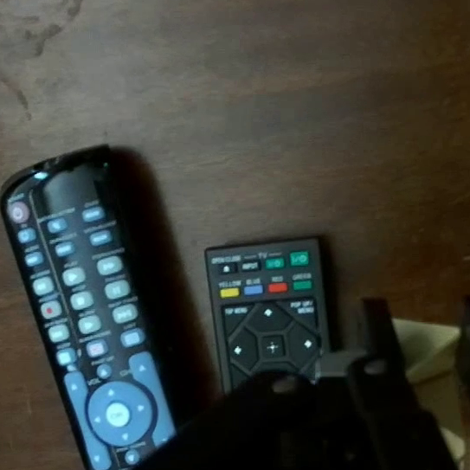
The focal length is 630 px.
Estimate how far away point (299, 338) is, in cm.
23.9
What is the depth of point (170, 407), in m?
0.24
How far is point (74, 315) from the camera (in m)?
0.24
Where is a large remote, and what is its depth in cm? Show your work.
Location: (75, 243)
Edge pixels: (40, 335), (150, 302)
Apparent size = sqrt((150 - 40)^2 + (335 - 302)^2) = 115 px
Actual size ≈ 4.6 cm
Depth = focal length * actual size / apparent size = 630 * 4.6 / 115 = 25.2 cm
